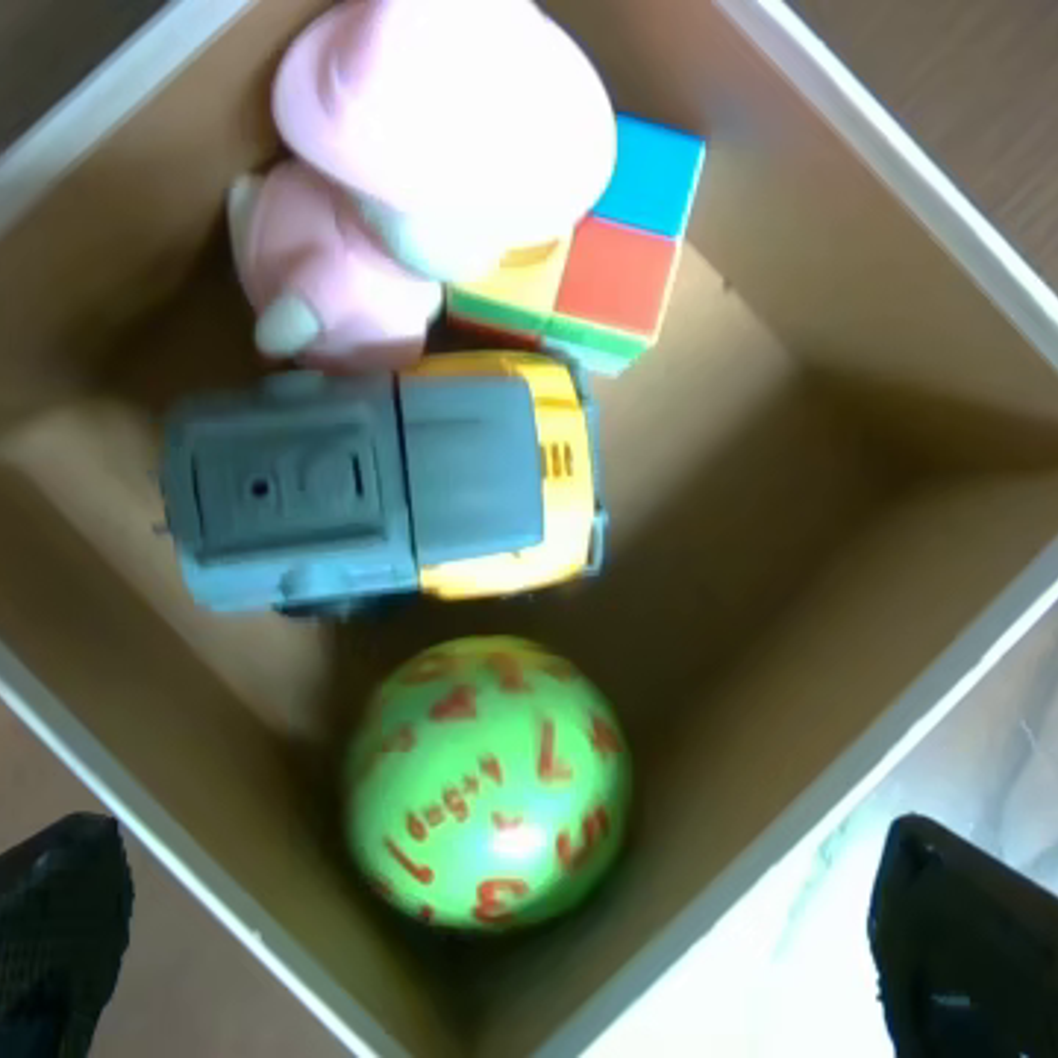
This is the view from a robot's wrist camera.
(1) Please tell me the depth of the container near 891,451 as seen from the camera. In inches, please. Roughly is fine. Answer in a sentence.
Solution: The z-distance from the camera to the container near 891,451 is 11 inches.
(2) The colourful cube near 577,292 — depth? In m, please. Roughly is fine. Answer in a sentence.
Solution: The colourful cube near 577,292 has a depth from the camera of 0.22 meters.
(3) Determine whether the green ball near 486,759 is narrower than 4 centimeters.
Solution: No
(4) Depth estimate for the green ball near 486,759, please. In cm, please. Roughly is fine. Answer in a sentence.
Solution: Looking through the camera, the green ball near 486,759 is about 20 centimeters away.
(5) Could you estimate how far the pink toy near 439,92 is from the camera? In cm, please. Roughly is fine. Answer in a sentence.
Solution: The z-distance from the camera to the pink toy near 439,92 is 17 centimeters.
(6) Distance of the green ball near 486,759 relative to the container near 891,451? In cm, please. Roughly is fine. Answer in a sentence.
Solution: A string stretched from the container near 891,451 to the green ball near 486,759 would measure 15 centimeters.
